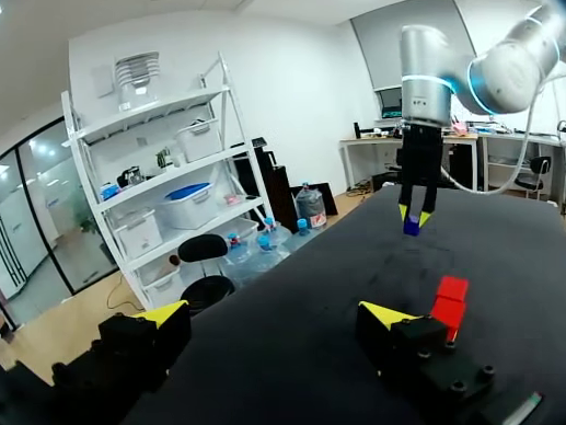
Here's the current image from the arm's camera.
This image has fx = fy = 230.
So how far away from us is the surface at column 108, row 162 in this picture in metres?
Approx. 1.30 m.
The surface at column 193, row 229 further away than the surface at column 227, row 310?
Yep.
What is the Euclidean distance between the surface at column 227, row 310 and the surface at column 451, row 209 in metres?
Approx. 0.62 m.
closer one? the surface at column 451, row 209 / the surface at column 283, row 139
The surface at column 451, row 209.
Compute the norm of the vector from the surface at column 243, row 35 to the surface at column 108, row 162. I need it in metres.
Approx. 1.67 m.
